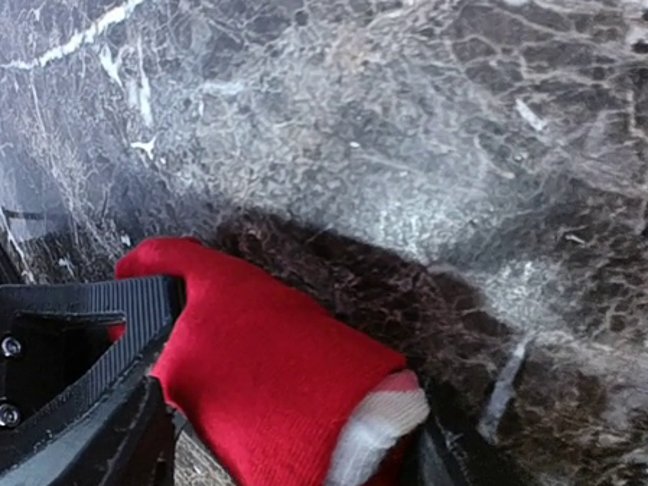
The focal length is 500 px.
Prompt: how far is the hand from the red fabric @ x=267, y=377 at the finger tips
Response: Approx. 0.8 in.

